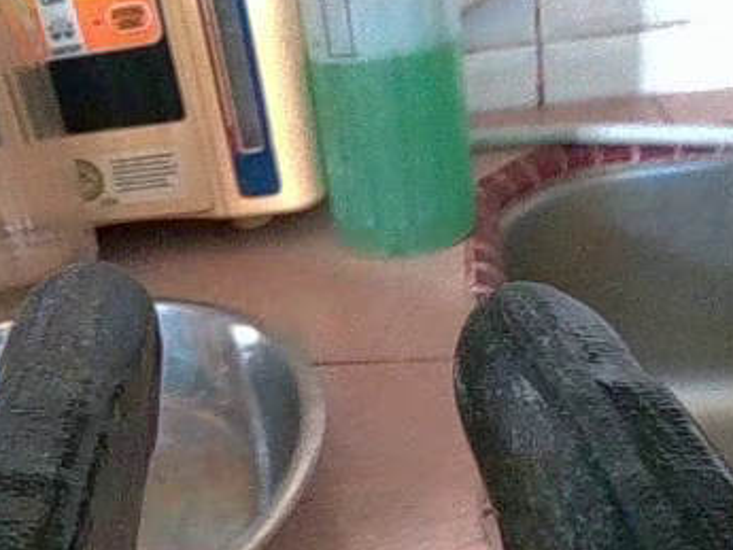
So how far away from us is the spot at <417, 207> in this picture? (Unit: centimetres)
approx. 34.8 centimetres

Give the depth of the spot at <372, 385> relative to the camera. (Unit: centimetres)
approx. 27.4 centimetres

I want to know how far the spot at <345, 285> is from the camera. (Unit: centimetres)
approx. 33.7 centimetres

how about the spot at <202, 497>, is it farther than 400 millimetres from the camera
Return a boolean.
false

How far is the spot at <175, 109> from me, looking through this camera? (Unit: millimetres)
approx. 343 millimetres

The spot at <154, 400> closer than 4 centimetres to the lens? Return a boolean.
false

